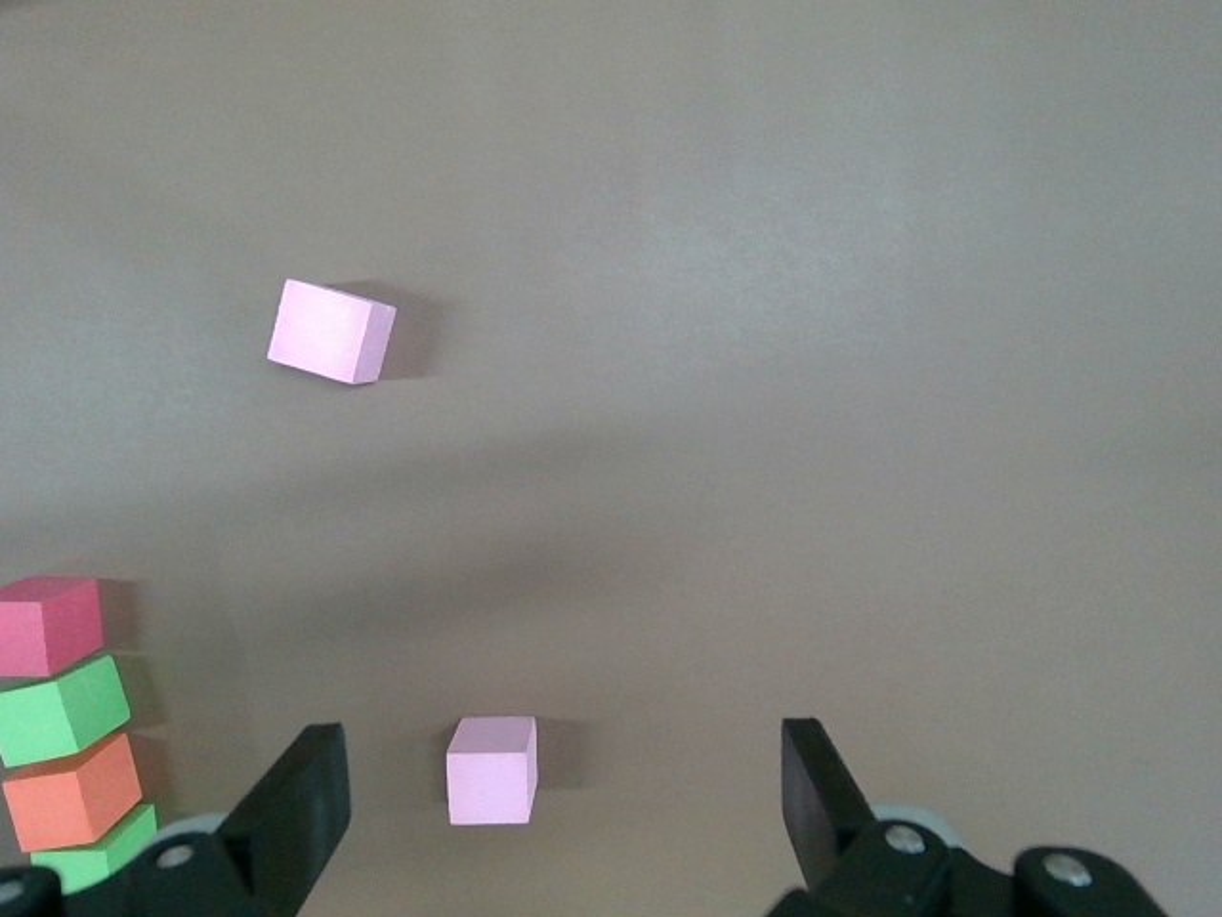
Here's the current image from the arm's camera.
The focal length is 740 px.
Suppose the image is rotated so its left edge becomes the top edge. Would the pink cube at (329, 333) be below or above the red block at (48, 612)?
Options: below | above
below

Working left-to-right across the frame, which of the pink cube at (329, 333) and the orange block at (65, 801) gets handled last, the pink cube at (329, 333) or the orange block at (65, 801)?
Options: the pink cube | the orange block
the pink cube

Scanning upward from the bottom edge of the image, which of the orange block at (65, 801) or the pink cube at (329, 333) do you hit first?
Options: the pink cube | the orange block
the orange block

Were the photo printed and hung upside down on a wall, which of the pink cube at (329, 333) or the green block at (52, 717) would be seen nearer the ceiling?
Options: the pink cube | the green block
the green block

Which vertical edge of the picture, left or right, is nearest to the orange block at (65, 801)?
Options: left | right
left

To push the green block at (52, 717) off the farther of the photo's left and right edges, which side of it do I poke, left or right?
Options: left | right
left

